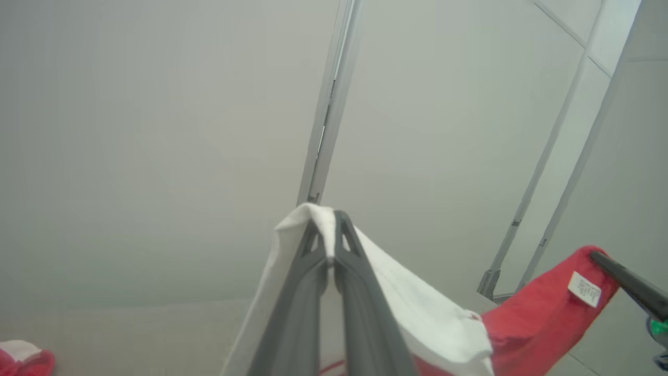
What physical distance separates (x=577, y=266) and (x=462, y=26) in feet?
2.324

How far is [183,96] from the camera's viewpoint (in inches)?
18.15

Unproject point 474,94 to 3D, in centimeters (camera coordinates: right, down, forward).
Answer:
(45.0, -27.8, 80.1)

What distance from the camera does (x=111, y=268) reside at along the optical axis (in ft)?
1.675

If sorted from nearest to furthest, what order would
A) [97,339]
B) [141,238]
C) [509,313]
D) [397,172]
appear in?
[509,313], [97,339], [141,238], [397,172]

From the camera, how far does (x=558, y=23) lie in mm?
846

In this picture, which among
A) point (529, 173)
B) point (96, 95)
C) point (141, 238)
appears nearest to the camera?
point (96, 95)

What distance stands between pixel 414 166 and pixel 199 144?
593mm

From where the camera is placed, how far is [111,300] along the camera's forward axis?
0.529m

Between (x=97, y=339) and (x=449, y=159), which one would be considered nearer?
(x=97, y=339)

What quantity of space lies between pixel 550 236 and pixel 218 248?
3.992 ft

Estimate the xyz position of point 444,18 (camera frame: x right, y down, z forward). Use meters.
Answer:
(0.305, -0.444, 0.677)

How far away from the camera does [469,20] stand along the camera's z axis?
708mm

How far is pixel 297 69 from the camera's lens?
0.543m

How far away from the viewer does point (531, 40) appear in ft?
2.721

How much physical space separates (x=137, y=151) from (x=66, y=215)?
0.172m

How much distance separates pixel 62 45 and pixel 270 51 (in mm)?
321

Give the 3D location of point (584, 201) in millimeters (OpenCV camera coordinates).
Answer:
(954, 71, 927)

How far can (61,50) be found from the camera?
0.357 metres

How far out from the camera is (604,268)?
243 millimetres

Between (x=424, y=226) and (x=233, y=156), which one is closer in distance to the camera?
(x=233, y=156)

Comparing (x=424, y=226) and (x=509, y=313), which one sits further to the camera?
(x=424, y=226)

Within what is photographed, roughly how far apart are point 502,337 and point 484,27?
0.858m
